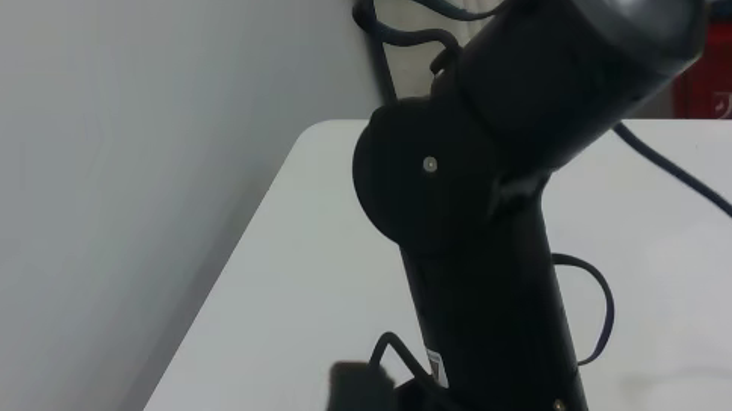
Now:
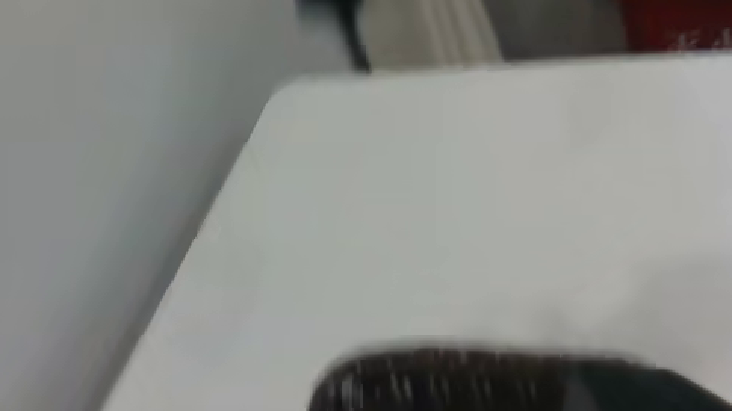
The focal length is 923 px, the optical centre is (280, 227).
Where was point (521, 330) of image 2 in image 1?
out of view
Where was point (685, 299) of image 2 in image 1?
out of view
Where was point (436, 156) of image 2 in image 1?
hidden
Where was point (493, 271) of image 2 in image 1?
hidden
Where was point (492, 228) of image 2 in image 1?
hidden
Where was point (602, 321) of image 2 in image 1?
out of view
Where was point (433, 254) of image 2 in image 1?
hidden
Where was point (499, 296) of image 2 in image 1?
out of view
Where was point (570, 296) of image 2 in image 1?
out of view
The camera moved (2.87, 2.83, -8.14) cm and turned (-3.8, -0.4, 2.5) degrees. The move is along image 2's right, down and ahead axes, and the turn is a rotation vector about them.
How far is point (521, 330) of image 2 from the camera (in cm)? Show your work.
Match in image 1: out of view, so can't triangulate
Depth ≈ 71.3 cm
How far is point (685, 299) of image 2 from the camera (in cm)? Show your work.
Match in image 1: out of view, so can't triangulate
Depth ≈ 69.0 cm
